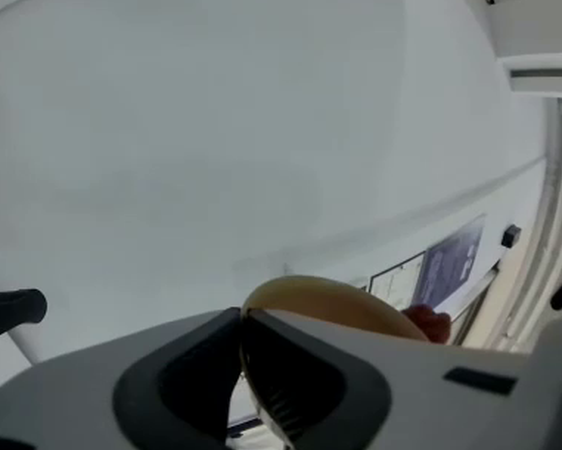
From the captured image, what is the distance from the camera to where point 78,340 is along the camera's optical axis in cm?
28.5

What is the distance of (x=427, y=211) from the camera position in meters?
0.58

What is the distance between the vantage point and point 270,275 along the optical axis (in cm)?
41.2

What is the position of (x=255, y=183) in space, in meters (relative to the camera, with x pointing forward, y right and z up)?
(0.336, -0.037, 0.064)

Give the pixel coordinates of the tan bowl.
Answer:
[335,303]

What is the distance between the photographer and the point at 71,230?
9.10 inches

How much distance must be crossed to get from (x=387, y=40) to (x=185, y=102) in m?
0.42

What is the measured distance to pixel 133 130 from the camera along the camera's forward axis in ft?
0.75

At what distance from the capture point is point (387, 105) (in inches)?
15.85

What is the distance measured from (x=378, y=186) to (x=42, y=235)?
60.8 centimetres

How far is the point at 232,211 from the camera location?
13.19 inches

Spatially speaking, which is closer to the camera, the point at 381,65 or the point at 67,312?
the point at 67,312

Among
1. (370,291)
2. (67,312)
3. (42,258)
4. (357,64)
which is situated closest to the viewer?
(42,258)

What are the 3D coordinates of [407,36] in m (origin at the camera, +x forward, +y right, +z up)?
(0.374, 0.302, 0.399)

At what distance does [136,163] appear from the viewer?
246 millimetres

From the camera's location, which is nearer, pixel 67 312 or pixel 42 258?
pixel 42 258

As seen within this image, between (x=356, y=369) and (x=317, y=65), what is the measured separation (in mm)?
391

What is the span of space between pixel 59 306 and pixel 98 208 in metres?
0.20
